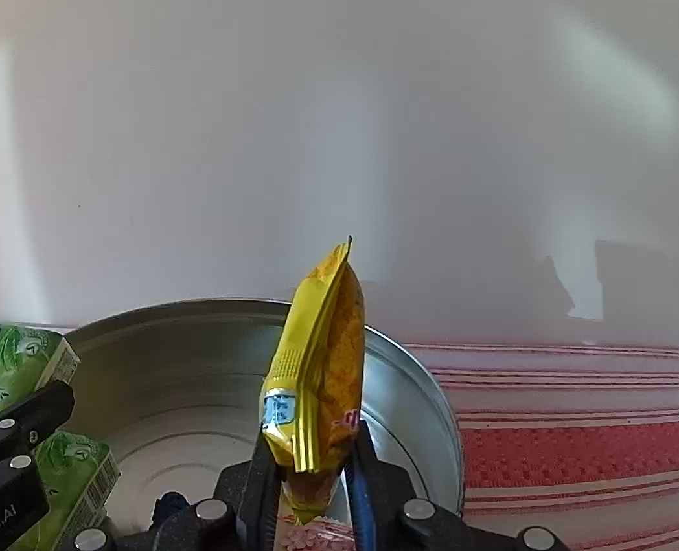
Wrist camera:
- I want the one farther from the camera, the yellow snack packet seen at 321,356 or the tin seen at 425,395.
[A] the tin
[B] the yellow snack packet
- A
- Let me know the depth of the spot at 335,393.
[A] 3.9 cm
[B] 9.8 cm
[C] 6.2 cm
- B
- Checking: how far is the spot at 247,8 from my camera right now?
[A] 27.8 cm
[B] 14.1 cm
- A
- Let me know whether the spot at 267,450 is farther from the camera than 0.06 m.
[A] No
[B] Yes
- B
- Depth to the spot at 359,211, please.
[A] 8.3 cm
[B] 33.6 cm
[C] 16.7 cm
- B
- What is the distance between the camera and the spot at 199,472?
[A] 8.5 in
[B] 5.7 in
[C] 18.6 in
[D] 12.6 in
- A
